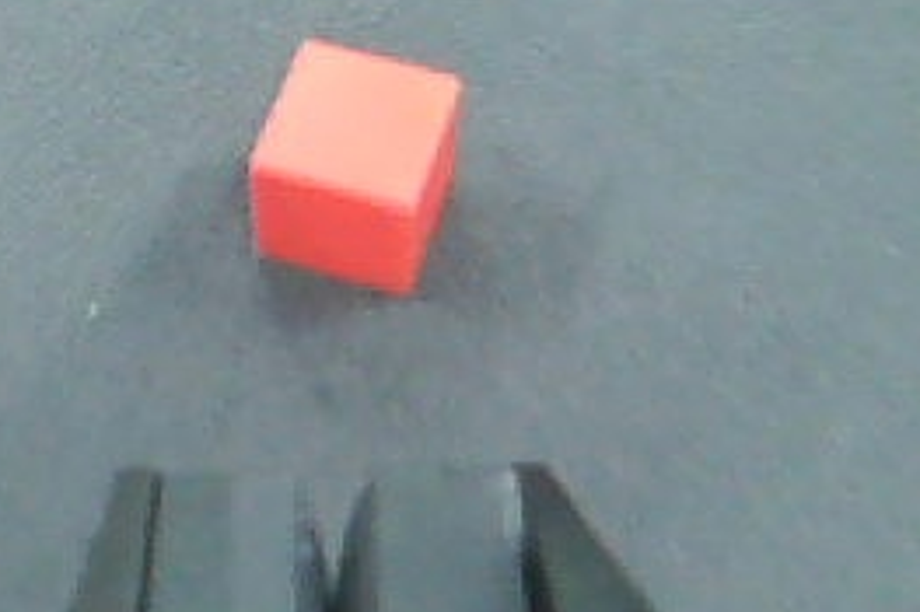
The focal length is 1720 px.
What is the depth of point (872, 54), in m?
0.407
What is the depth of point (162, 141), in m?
0.392
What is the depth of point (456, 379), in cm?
35.3
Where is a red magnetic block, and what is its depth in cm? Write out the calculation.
Position in the image: (358, 141)
Edges: (321, 269), (385, 58)
Size in the image = √((385 − 321)² + (269 − 58)²) = 220 px
Real size ≈ 4.7 cm
Distance = focal length × real size / size in the image = 1720 × 4.7 / 220 = 36.7 cm
